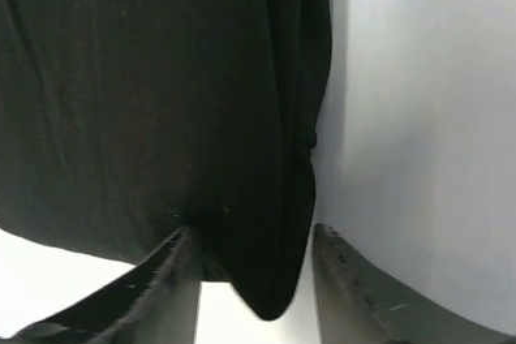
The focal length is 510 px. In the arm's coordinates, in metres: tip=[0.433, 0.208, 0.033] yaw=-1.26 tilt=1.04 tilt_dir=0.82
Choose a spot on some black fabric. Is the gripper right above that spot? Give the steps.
Black fabric: pixel (114, 24)
Going straight down, the gripper lands at: (255, 235)
Error right in the image ~ -0.012 m
Error up in the image ~ 0.056 m
Image right, in the arm's axes = (cos(yaw), sin(yaw)) = (cos(-1.26), sin(-1.26)) = (0.306, -0.952)
Image up, in the arm's axes = (-sin(yaw), cos(yaw)) = (0.952, 0.306)
Move = error right * image right + error up * image up = -0.012 * (0.306, -0.952) + 0.056 * (0.952, 0.306) = (0.050, 0.029) m
Goal = tip + move = (0.433, 0.208) + (0.050, 0.029) = (0.483, 0.237) m
Length of the move = sqrt(0.050**2 + 0.029**2) = 0.058 m
Lined up (within 0.02 m)? 0.058 >= 0.02, so no
